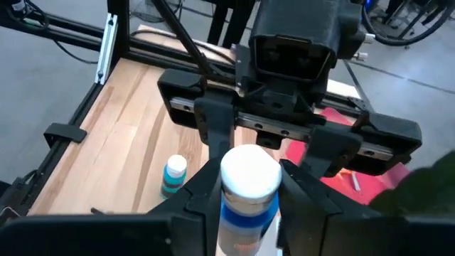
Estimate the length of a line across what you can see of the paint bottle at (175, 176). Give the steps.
Physical size ≈ 3.3 cm
Opposite edges: (163, 175), (184, 178)
Size in the image = √((184 − 163)² + (178 − 175)²) = 21 px
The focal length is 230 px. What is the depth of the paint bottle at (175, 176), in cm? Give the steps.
Depth = focal length × physical size ÷ size in the image = 230 × 3.3 ÷ 21 = 36.1 cm
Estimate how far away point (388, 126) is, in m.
0.145
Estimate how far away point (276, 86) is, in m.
0.167
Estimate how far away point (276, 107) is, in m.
0.169
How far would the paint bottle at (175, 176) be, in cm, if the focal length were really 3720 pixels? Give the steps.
Depth = focal length × physical size ÷ size in the image = 3720 × 3.3 ÷ 21 = 584.6 cm
